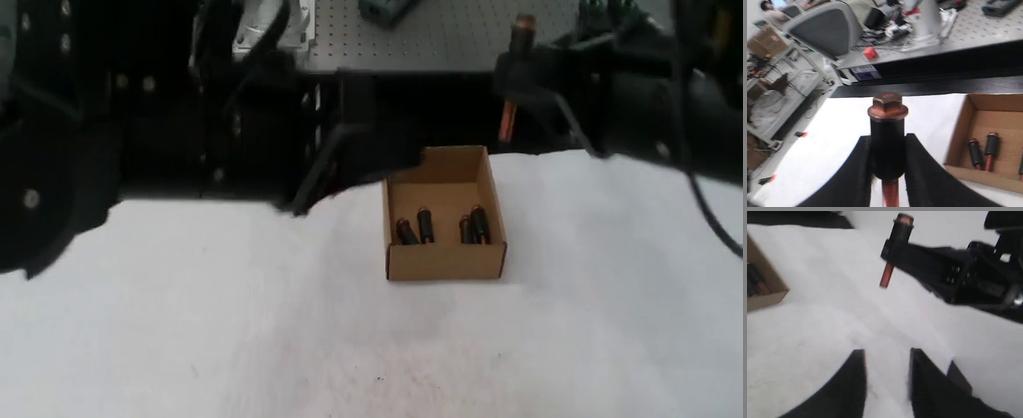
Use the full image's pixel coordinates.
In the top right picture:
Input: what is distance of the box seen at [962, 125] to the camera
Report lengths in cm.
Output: 39.6
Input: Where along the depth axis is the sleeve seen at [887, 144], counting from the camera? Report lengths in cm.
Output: 9.9
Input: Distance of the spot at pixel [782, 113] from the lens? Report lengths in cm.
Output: 260.1
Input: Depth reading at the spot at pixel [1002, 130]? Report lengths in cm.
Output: 38.1
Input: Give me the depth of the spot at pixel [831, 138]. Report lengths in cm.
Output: 62.8
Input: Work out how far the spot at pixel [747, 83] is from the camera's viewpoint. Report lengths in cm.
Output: 212.0
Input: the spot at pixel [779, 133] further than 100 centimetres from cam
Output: yes
